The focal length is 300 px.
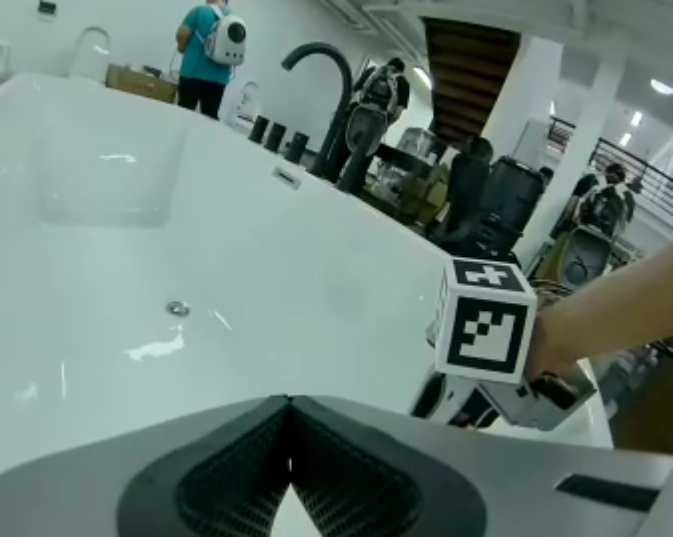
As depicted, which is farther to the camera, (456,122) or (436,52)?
(456,122)

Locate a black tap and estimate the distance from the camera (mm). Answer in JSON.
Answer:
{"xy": [344, 102], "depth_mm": 647}

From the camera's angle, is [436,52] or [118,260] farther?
[436,52]

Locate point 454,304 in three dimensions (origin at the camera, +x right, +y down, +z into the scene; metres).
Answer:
(0.086, 0.026, 0.219)

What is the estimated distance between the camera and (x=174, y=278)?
82.0 cm

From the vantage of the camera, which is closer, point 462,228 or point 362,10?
point 462,228

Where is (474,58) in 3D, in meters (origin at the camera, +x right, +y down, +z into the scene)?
(1.825, -2.586, 3.249)

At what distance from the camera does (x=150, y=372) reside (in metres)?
0.532

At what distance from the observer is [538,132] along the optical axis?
3.676 m

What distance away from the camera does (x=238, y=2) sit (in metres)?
2.595

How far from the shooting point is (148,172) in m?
0.944

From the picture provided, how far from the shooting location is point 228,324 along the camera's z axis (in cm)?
77.5

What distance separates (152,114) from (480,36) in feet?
12.521

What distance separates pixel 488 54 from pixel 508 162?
59.45 inches

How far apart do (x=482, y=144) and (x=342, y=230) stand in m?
1.748

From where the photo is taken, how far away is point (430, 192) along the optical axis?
3.072m

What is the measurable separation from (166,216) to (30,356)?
0.742 meters

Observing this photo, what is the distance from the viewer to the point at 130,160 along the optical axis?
0.883 metres
